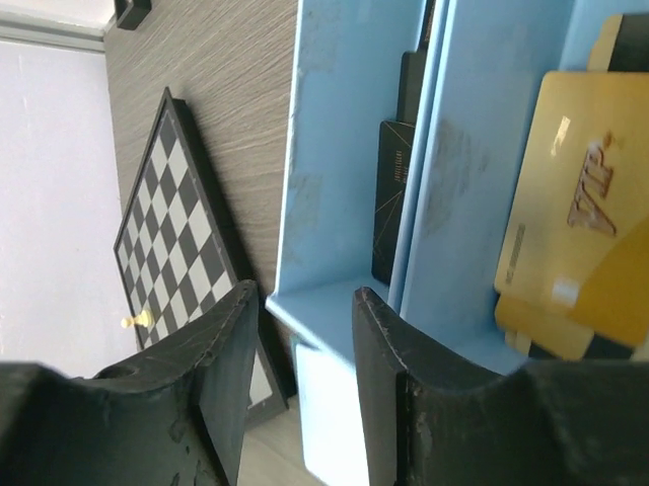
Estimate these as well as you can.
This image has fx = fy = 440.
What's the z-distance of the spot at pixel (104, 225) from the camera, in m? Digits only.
0.707
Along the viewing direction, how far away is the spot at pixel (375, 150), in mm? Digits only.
220
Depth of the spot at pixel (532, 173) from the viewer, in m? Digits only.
0.166
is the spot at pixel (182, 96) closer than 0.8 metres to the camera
Yes.
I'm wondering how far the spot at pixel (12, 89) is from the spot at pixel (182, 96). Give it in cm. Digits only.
36.5
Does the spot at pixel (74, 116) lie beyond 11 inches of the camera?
Yes.
